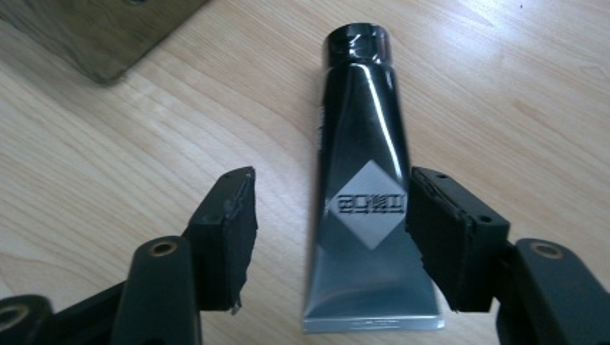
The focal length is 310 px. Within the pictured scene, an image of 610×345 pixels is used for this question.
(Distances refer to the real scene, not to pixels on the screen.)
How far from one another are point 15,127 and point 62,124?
2.3 centimetres

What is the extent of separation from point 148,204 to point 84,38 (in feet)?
0.275

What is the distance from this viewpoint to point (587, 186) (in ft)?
0.584

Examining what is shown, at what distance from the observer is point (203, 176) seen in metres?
0.162

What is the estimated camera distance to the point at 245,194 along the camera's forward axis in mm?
87

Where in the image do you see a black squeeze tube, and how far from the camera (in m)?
(364,194), 0.141 m

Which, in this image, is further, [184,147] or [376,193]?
[184,147]

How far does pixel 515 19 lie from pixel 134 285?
27.6 cm

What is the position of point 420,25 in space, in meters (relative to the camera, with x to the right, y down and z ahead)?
(0.079, -0.100, 0.211)

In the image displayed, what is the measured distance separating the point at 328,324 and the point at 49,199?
0.147 m

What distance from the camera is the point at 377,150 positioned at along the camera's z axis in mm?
143

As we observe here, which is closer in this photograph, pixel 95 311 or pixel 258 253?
pixel 95 311

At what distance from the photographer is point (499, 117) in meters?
0.190

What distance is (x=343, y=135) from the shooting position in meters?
0.146

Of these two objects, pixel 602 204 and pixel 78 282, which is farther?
pixel 602 204

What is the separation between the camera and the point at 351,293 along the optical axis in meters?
0.139

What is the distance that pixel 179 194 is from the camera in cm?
15.8

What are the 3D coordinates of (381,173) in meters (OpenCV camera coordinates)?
(0.035, 0.001, 0.142)
